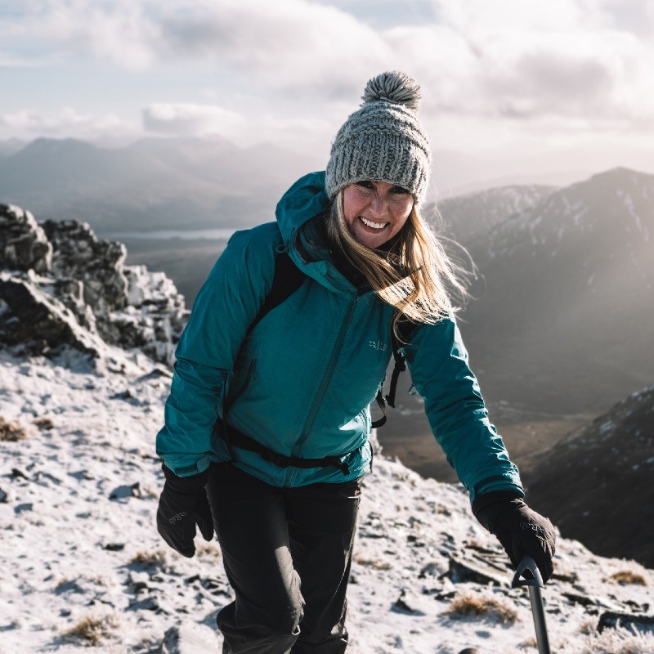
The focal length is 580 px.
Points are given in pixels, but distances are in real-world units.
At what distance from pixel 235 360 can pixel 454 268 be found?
1.72 meters

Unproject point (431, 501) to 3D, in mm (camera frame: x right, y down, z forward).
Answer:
(3024, 5064, 16922)

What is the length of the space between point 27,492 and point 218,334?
24.1 feet

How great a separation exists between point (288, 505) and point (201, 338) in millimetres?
1325

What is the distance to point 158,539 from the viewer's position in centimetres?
856

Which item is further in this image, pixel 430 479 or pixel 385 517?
pixel 430 479

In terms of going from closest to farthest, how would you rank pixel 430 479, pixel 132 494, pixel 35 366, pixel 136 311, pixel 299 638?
pixel 299 638
pixel 132 494
pixel 35 366
pixel 430 479
pixel 136 311

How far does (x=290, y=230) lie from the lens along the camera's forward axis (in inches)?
135

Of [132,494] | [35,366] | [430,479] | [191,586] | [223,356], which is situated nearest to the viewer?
[223,356]

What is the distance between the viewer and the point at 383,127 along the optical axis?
3793 mm

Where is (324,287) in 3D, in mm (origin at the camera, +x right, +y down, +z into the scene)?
(-17, -239, 3521)

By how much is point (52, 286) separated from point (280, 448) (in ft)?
71.4

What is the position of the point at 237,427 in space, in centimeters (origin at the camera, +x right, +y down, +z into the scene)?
(-58, 65, 376)

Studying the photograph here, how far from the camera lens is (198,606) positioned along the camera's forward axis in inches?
258

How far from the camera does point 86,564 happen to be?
7.30m

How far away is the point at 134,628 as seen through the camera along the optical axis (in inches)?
227

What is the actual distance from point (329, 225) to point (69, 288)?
21.7 meters

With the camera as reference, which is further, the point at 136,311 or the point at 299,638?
the point at 136,311

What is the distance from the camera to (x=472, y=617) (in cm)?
705

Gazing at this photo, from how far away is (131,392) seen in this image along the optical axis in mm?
17156

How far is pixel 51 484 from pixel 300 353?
26.2ft

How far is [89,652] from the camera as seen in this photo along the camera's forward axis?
521 centimetres

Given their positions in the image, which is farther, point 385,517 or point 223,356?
point 385,517
